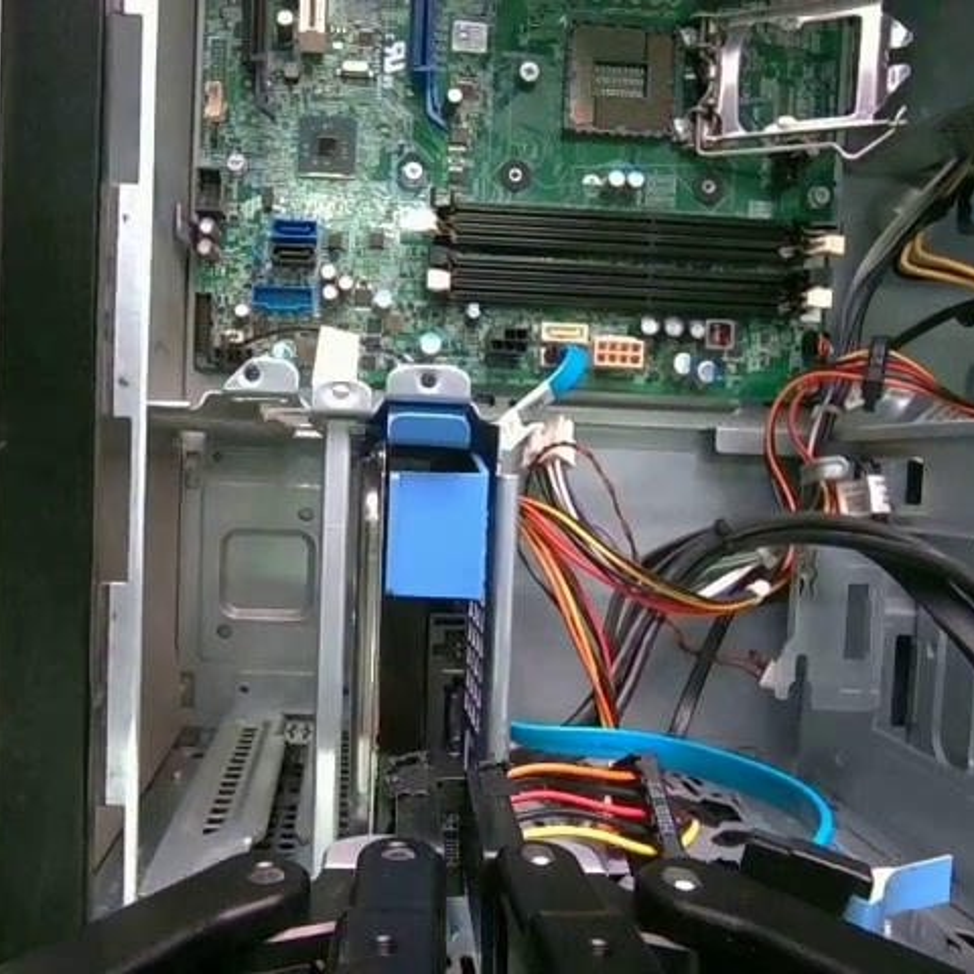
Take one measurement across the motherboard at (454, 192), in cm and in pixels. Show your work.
True size ~ 24.8 cm
Edges: (194, 186), (835, 202)
Apparent size = sqrt((835 - 194)**2 + (202 - 186)**2) = 641 px
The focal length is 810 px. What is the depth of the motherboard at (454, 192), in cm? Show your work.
Depth = focal length * true size / apparent size = 810 * 24.8 / 641 = 31.3 cm
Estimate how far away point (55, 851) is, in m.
0.153
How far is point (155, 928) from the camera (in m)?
0.095
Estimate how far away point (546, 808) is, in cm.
17.2
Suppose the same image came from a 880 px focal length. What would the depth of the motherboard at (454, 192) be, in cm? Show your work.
Depth = focal length * true size / apparent size = 880 * 24.8 / 641 = 34.0 cm
